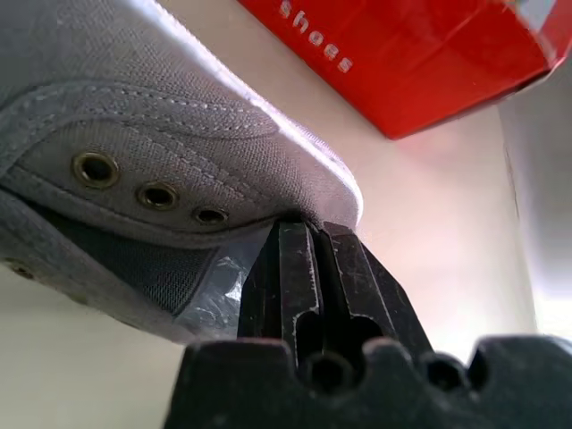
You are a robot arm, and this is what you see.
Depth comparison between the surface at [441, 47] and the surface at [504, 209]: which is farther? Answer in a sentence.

The surface at [504, 209] is the farther one.

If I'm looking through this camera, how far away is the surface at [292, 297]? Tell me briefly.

Approximately 6.1 centimeters.

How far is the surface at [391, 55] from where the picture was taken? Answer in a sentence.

The camera is 14.7 centimeters from the surface at [391, 55].

